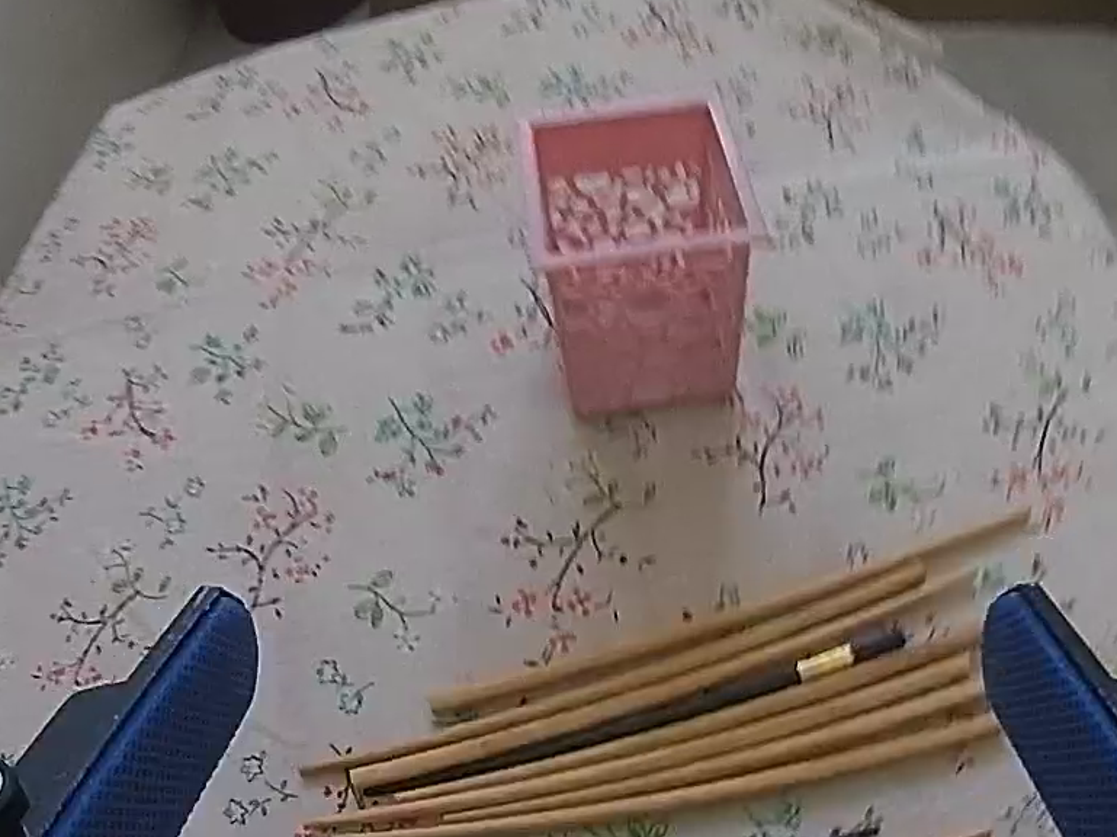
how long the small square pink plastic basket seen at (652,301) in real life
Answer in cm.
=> It measures roughly 12 cm.
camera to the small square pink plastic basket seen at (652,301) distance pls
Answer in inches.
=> About 12 in.
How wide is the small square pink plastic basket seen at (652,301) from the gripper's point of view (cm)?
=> Around 7 cm across.
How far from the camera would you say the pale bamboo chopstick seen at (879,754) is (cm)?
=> About 28 cm from the camera.
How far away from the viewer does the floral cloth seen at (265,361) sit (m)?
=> Looks like 0.39 m.
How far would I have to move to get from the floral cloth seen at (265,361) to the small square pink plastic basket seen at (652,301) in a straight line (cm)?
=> Straight line: 19 cm.
